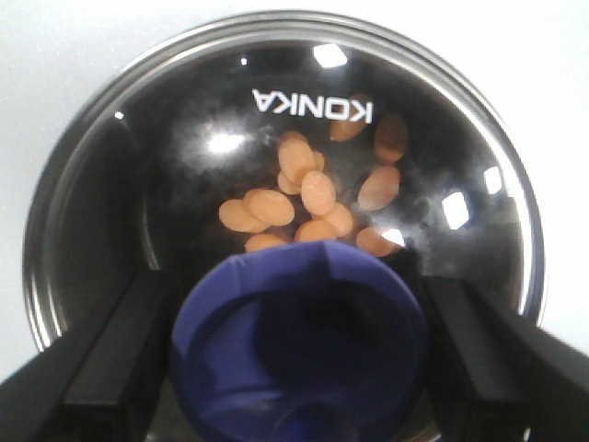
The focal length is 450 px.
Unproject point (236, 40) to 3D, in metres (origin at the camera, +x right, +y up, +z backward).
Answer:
(-0.018, 0.050, -0.141)

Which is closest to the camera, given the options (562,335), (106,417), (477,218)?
(106,417)

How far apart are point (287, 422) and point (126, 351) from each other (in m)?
0.035

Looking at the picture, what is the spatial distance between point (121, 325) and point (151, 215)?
144mm

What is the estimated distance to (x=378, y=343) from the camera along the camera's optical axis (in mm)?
96

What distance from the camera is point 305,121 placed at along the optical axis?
0.219 m

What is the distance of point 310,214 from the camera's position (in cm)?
22.7

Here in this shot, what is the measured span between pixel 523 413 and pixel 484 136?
3.66 inches

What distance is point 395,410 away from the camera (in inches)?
3.66

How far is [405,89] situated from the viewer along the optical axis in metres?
0.190

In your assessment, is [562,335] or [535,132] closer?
[535,132]

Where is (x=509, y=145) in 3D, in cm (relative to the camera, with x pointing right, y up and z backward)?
(6.9, 1.8, -14.7)

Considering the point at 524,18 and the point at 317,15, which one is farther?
the point at 524,18

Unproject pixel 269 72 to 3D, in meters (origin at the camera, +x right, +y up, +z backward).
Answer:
(-0.012, 0.057, -0.202)

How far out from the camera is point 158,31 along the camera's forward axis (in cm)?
21.8

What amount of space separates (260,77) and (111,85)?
0.078 meters

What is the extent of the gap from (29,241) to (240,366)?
9.4 centimetres

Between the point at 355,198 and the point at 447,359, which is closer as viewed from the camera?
the point at 447,359

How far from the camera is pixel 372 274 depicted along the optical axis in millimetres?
92

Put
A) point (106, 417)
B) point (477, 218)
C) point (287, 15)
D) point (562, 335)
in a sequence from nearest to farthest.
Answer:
point (106, 417), point (287, 15), point (477, 218), point (562, 335)

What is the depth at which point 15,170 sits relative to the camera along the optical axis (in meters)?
0.229

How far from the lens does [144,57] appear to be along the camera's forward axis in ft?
0.456
